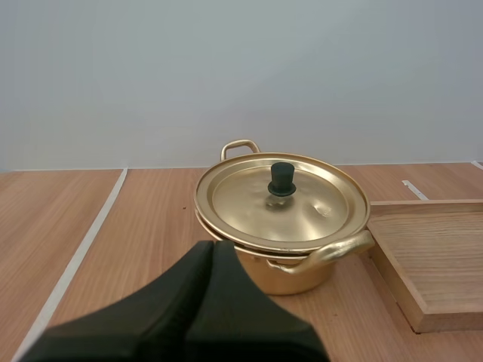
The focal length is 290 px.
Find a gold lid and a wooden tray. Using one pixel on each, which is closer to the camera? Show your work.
Gold lid: at (326, 210), depth ~ 27.0 cm
Wooden tray: at (426, 254), depth ~ 31.2 cm
Depths: 27.0 < 31.2
Answer: gold lid
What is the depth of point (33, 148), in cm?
46.0
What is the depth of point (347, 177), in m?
0.32
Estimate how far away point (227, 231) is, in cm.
24.0
